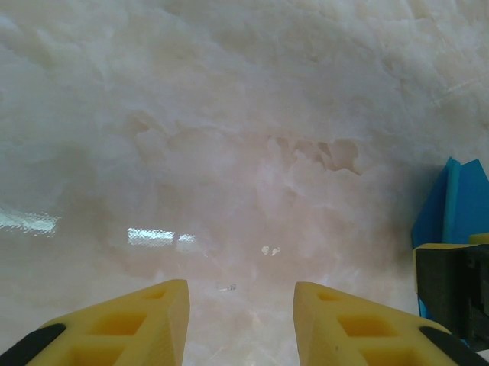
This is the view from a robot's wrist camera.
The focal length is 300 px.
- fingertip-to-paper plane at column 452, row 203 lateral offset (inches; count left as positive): -7
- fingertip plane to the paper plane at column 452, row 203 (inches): 6
